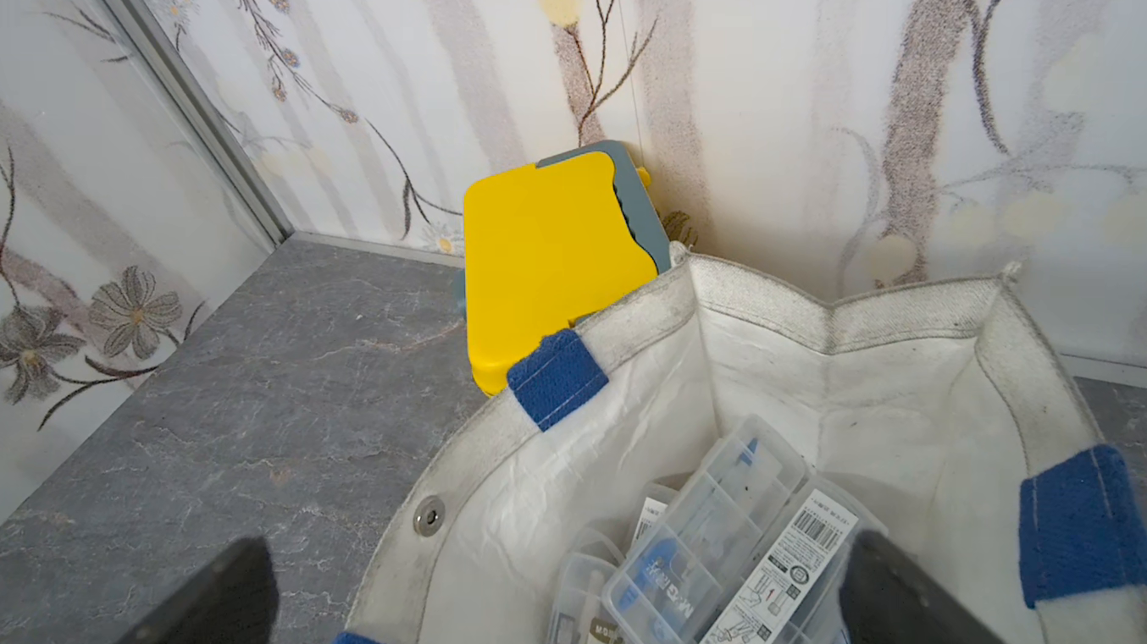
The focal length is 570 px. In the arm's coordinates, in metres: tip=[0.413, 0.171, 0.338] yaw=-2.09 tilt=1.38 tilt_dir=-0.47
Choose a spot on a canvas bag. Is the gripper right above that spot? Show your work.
Canvas bag: pixel (911, 385)
Where the gripper would land: below the image
Offset right in the image ≈ 0.128 m
Offset up in the image ≈ 0.123 m
Image right, in the arm's axes = (cos(yaw), sin(yaw)) = (cos(-2.09), sin(-2.09)) = (-0.496, -0.868)
Image up, in the arm's axes = (-sin(yaw), cos(yaw)) = (0.868, -0.496)
Move = offset right · image right + offset up · image up = 0.128 · (-0.496, -0.868) + 0.123 · (0.868, -0.496) = (0.043, -0.172) m
New position = tip + move = (0.413, 0.171) + (0.043, -0.172) = (0.456, -0.001) m
Distance to move = √(0.043² + (-0.172)²) = 0.177 m
Lined up (within 0.02 m)? 0.177 ≥ 0.02, so no
